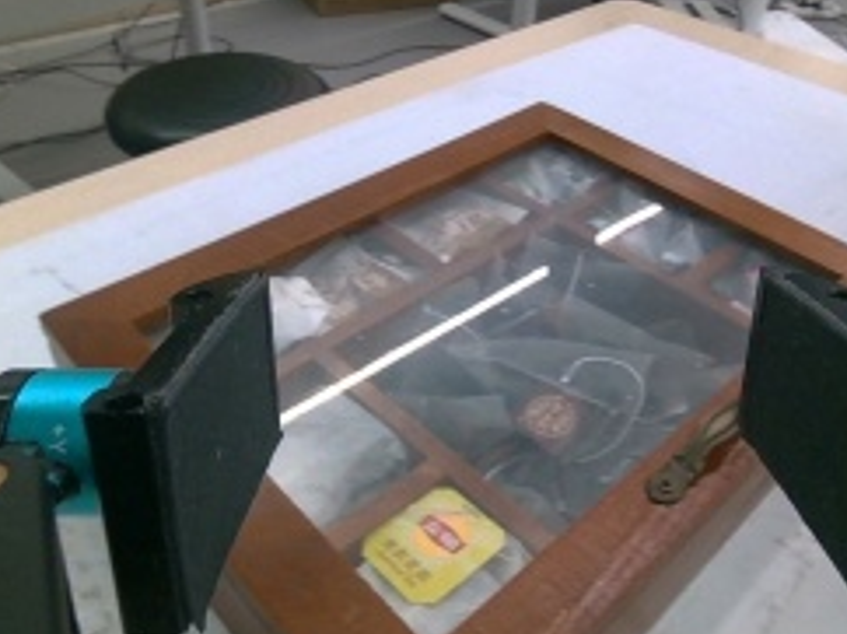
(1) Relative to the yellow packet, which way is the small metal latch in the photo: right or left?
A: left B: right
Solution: B: right
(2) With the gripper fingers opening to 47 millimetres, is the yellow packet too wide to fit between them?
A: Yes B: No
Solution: B: No
